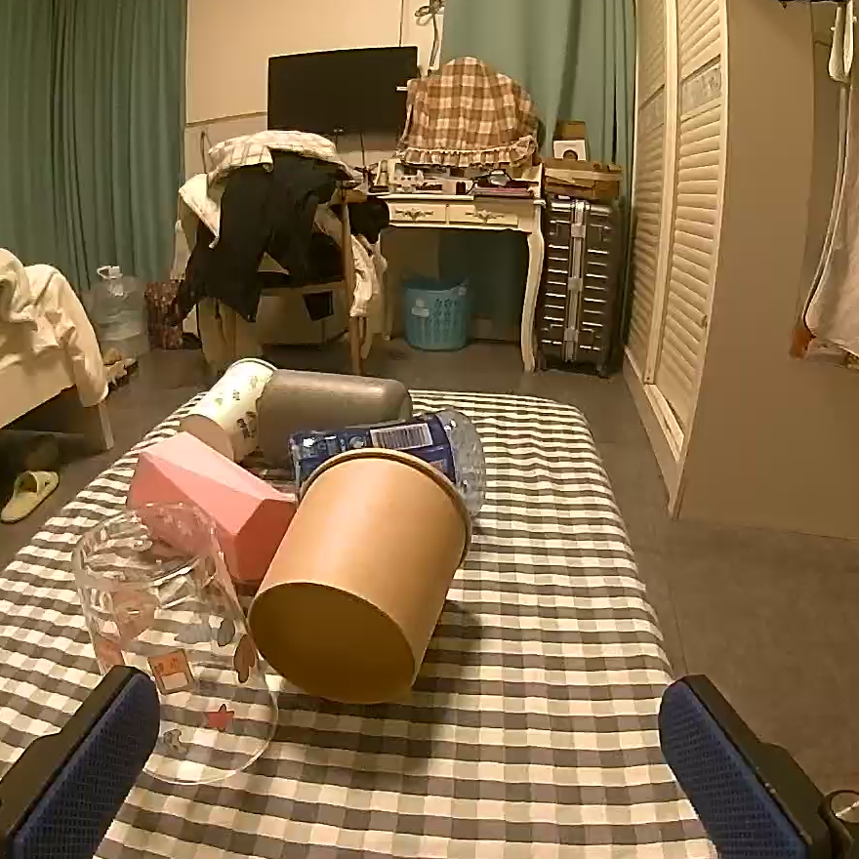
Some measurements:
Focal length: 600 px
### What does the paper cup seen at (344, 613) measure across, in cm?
7 cm

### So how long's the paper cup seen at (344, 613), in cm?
12 cm

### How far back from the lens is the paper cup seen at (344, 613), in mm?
222 mm

